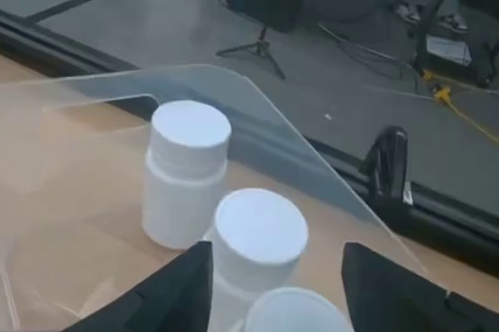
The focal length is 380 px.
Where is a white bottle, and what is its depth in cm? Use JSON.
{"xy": [190, 127], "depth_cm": 16.4}
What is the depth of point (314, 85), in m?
2.191
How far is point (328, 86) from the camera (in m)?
2.227
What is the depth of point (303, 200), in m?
0.265
